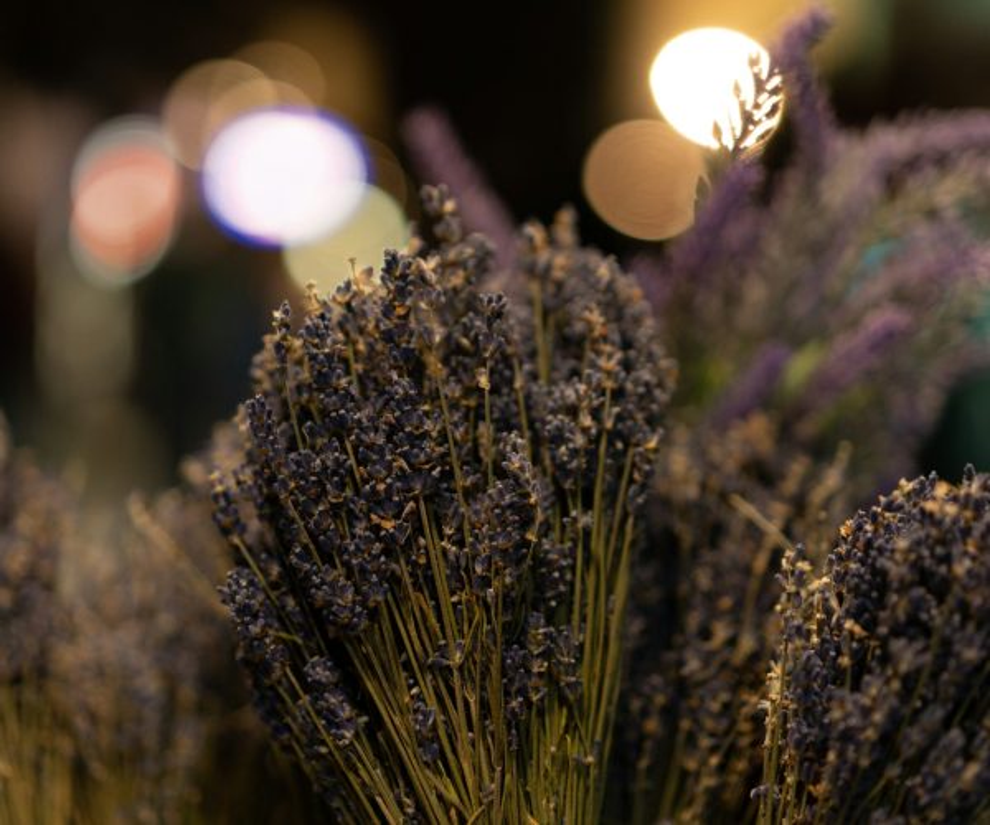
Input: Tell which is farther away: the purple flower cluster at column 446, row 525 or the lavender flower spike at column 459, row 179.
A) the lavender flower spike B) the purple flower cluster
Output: A
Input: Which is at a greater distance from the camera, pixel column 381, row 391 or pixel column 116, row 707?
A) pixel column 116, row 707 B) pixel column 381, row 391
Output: A
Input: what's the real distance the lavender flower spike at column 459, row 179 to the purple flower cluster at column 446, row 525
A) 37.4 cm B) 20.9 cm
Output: B
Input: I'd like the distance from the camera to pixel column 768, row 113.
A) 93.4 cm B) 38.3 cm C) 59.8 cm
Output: C
